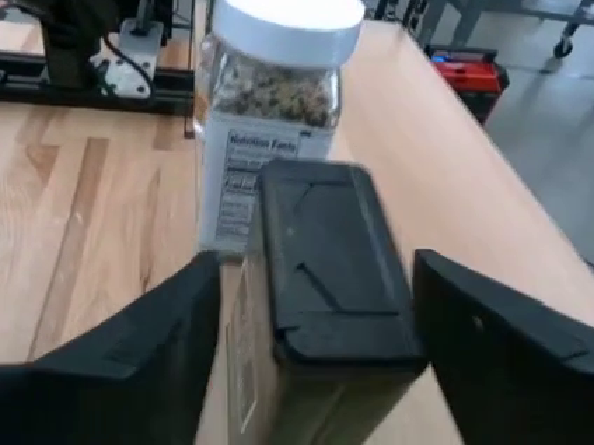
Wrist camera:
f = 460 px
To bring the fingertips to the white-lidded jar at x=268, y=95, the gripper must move 1cm to the left, 3cm up and 4cm forward.
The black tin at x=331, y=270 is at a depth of 9cm.
